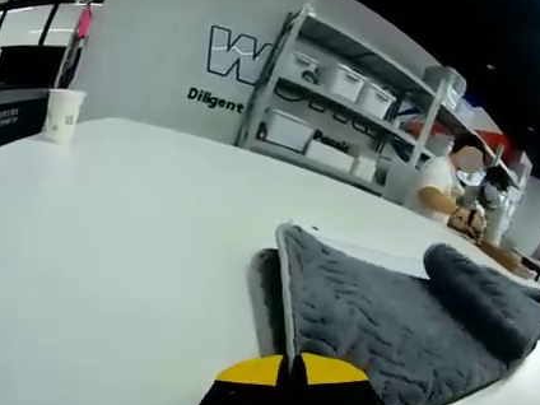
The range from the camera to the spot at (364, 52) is 80 inches.
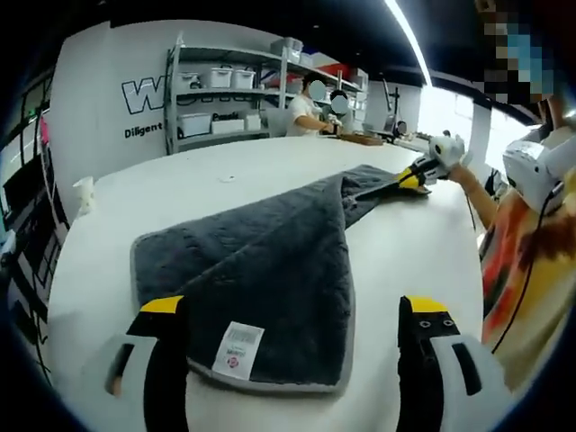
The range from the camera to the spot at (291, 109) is 60 inches.
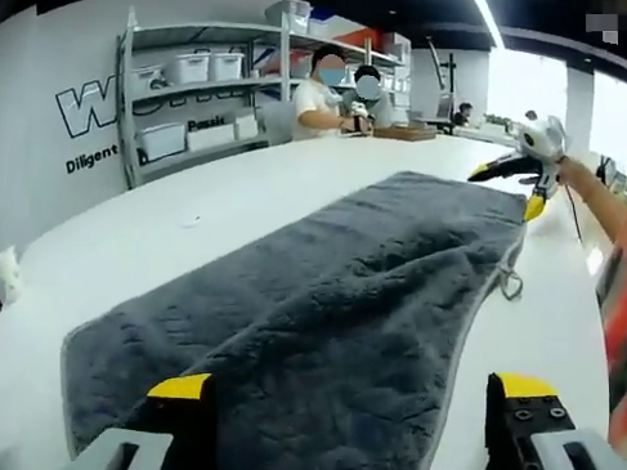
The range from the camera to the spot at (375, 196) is 19 inches.
